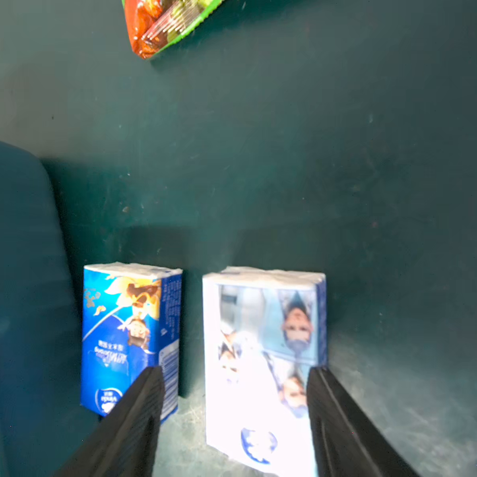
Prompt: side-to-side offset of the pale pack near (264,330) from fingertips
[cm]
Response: 1.6 centimeters right

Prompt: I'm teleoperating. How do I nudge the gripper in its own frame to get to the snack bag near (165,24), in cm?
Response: 3.4 centimeters left; 11.9 centimeters up; 12.1 centimeters forward

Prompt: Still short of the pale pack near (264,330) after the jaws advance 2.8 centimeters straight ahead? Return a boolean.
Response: false

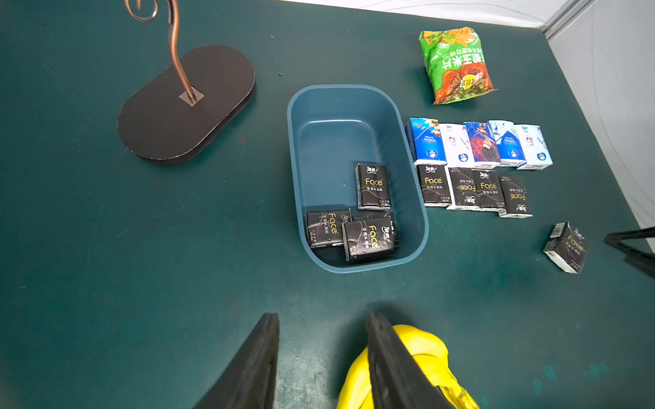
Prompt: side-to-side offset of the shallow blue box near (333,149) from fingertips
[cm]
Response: 1.4 centimeters right

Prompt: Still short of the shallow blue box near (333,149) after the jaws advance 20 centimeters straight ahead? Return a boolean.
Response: true

